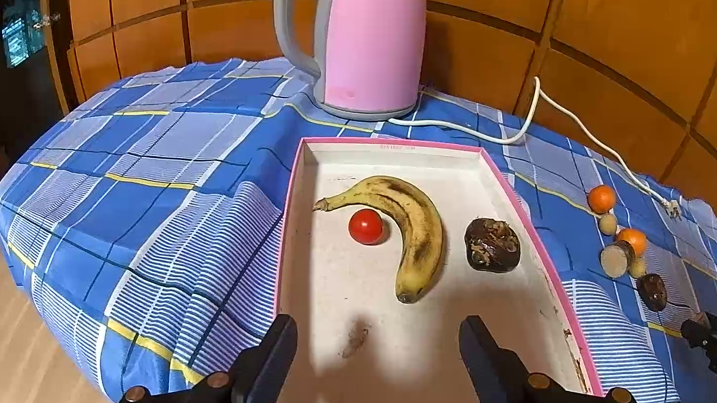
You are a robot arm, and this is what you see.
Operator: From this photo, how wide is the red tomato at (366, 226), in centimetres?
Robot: Somewhere near 2.5 cm.
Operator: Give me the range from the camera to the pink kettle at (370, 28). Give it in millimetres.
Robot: Close to 280 mm.
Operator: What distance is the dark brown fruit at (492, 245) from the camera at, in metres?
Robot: I'd say 0.212 m.
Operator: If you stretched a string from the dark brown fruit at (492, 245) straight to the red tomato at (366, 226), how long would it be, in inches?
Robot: Looks like 3.7 in.
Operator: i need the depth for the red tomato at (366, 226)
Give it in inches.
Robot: I'd estimate 8.5 in.
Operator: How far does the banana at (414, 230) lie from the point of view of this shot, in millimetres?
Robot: That's 211 mm.
